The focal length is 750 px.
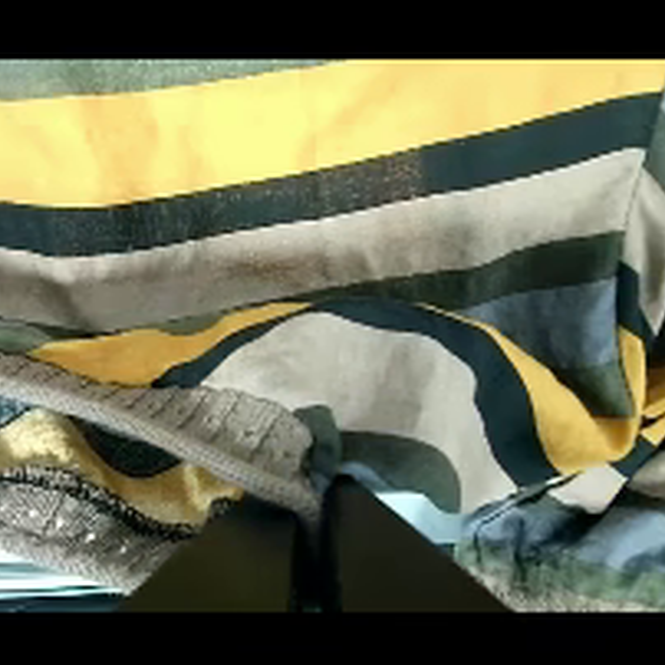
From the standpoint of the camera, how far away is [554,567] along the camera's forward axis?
272 mm

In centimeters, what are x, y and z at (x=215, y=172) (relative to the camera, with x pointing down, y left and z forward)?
(-4.7, 3.4, 22.3)

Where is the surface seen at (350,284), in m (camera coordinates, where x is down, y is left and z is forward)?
(-0.015, -0.006, 0.235)

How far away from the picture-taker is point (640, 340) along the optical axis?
226mm

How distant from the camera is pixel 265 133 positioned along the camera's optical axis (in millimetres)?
219

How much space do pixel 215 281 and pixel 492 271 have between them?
8.4cm

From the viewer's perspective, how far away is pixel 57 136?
215 mm

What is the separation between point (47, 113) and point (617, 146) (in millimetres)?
156

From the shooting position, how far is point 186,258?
23.2 cm

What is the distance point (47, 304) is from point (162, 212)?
48 mm

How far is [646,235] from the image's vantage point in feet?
0.712

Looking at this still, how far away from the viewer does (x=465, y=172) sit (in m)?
0.216

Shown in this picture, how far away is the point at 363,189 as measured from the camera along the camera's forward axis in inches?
8.76

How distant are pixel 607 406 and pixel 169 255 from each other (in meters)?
0.142

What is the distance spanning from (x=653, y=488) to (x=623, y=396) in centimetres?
5.5

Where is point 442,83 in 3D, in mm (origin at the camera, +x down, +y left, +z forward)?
(-67, -30, 210)

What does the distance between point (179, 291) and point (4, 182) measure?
0.059 m

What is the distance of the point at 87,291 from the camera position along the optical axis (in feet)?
0.770
